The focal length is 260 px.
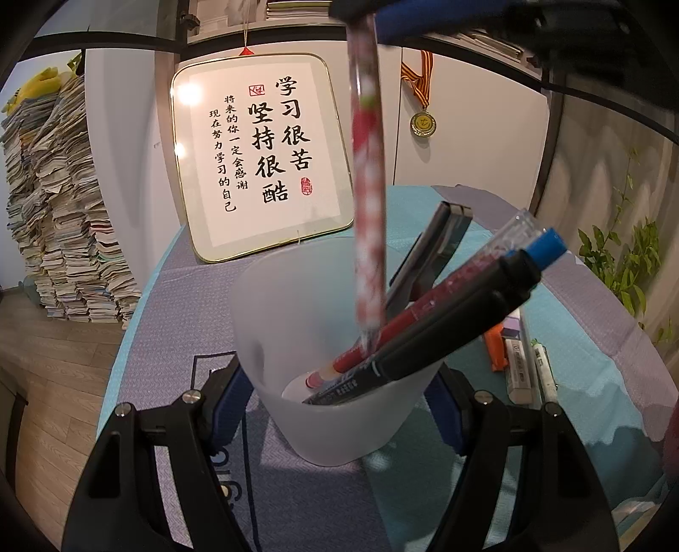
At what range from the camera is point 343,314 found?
12.8cm

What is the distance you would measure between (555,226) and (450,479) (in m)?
0.990

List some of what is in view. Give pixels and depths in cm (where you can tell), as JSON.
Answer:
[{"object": "red pen", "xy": [407, 322]}, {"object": "checked pen", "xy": [368, 204]}, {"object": "eraser", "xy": [518, 369], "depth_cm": 14.8}, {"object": "black marker", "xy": [458, 331], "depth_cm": 4.6}, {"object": "blue-capped pen", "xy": [547, 251], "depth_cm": 3.6}, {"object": "cup", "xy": [339, 356]}]

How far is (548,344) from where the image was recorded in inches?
6.82

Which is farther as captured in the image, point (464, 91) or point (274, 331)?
point (464, 91)

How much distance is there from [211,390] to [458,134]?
2.416 ft

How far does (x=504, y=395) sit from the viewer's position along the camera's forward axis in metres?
0.142

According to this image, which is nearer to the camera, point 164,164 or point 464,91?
point 164,164

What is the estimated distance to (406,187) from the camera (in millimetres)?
447

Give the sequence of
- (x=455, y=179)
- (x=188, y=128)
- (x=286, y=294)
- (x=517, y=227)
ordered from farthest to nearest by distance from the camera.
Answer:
(x=455, y=179) → (x=188, y=128) → (x=286, y=294) → (x=517, y=227)

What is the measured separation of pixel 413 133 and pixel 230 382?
0.655m

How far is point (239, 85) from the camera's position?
22.2 cm

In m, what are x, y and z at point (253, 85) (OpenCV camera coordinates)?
(-0.101, -0.221, 0.229)

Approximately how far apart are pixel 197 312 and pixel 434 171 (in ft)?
2.140

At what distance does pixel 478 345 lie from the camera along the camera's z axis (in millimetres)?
179

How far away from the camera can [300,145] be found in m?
0.268

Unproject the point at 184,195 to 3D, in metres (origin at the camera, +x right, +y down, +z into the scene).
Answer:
(-0.163, -0.085, 0.227)

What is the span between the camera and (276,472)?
0.355 feet
